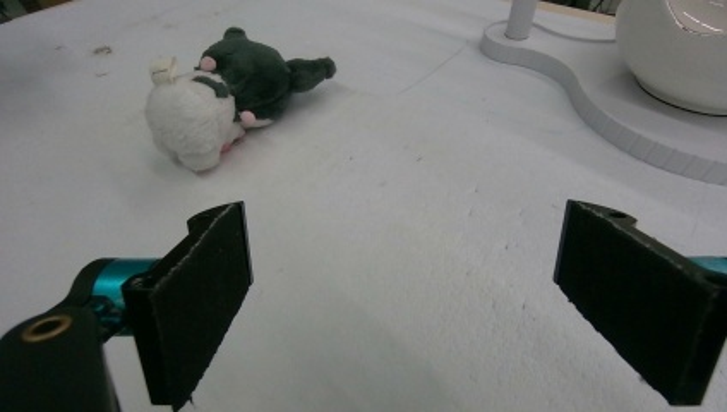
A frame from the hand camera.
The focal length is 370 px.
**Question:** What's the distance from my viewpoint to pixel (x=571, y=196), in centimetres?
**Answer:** 21.1 centimetres

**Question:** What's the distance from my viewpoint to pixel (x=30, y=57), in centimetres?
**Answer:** 37.4 centimetres

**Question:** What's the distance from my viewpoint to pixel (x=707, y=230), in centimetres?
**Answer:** 19.0 centimetres

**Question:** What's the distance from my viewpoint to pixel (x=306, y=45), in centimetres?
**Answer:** 35.7 centimetres

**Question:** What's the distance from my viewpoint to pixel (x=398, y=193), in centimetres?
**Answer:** 21.9 centimetres

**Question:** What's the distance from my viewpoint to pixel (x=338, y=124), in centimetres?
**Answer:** 26.8 centimetres

